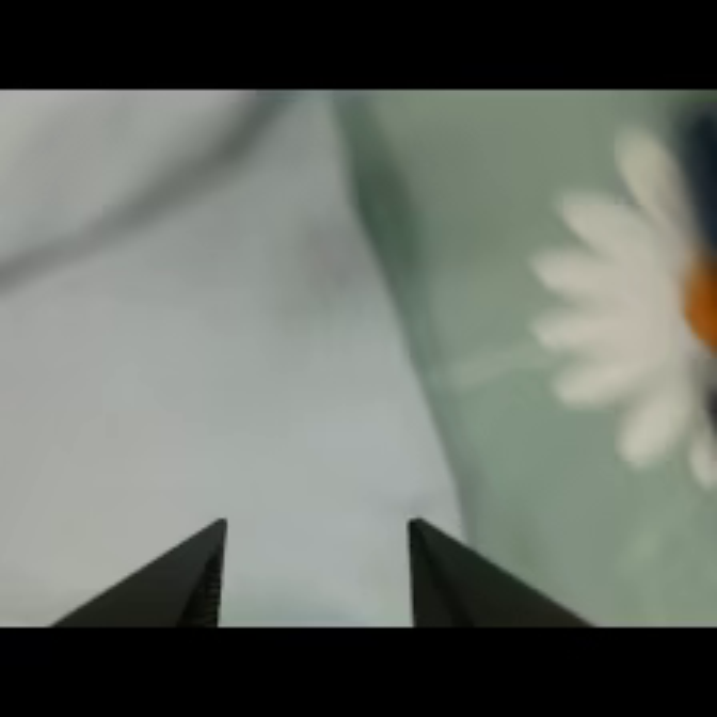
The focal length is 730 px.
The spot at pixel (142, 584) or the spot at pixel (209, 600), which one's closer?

the spot at pixel (142, 584)

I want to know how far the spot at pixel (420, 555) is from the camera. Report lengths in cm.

approximately 17.8 cm

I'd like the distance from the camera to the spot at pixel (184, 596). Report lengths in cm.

approximately 14.8 cm

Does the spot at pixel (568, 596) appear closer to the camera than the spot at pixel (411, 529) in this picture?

no

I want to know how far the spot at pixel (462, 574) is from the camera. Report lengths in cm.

approximately 15.5 cm

